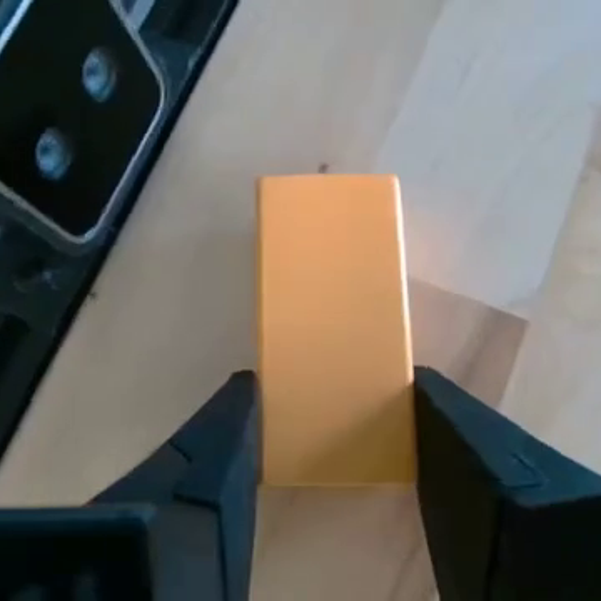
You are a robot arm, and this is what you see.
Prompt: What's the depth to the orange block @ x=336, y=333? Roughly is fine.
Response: 4 in

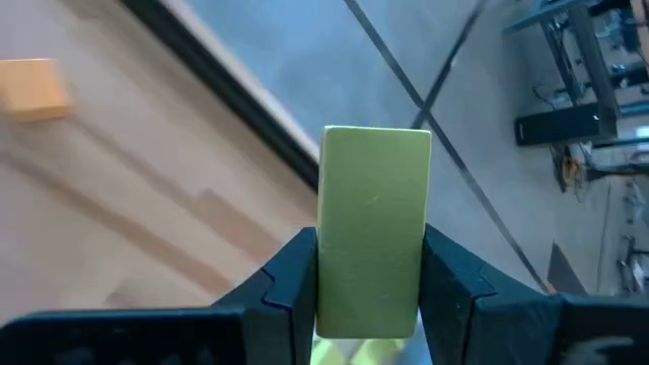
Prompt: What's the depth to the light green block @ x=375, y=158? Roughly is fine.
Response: 3 in

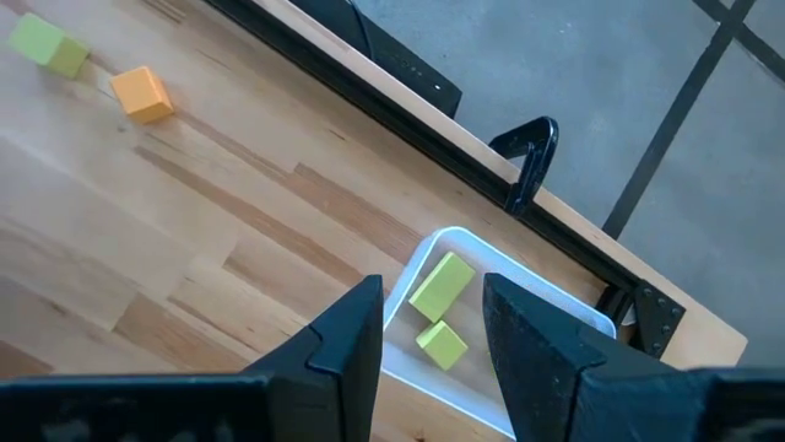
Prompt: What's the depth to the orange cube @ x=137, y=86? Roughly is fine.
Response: 12 in

